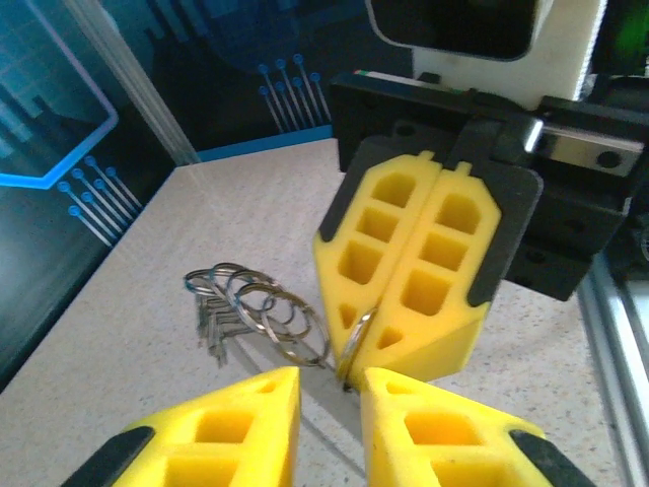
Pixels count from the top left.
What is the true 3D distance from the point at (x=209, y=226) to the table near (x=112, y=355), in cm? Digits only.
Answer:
24.1
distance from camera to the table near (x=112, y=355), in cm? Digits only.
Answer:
51.5
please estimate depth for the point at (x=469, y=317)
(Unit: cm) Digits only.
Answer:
9.3
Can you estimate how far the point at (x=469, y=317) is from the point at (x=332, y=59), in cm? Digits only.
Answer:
68.7
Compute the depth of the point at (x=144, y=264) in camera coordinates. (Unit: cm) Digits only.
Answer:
64.3
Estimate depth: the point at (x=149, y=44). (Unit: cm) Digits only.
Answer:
74.1
